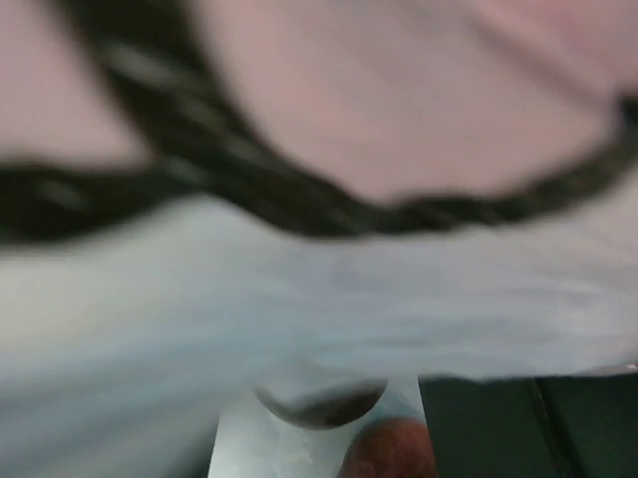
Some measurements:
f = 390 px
[request] Quick one: depth of the surface at column 276, row 450 (millimetres)? Use a full sentence.
[reply] Measured from the camera, the surface at column 276, row 450 is 171mm away.
[request] Tell me the distance between the camera and the surface at column 270, row 450. Use millimetres. Use a full sentence.
[reply] From the lens, the surface at column 270, row 450 is about 170mm away.
[request] Compute the depth of the surface at column 266, row 439 in camera coordinates. Use millimetres. Use a full sentence.
[reply] The camera sees the surface at column 266, row 439 at a depth of 171mm.
[request] What's the straight distance from the surface at column 276, row 450 over to the surface at column 238, row 463 (millimetres)? Use a full sentence.
[reply] Measured in 3D, the distance from the surface at column 276, row 450 to the surface at column 238, row 463 is 17mm.
[request] Tell me the distance between the camera and the surface at column 238, row 463. Use millimetres. Use a full sentence.
[reply] The surface at column 238, row 463 has a depth from the camera of 165mm.
